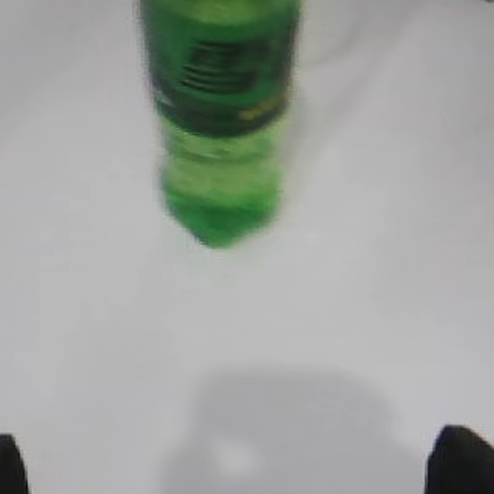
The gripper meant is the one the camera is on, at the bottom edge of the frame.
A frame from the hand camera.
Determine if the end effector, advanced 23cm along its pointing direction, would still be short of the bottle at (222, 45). no
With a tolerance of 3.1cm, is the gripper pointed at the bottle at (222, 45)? no
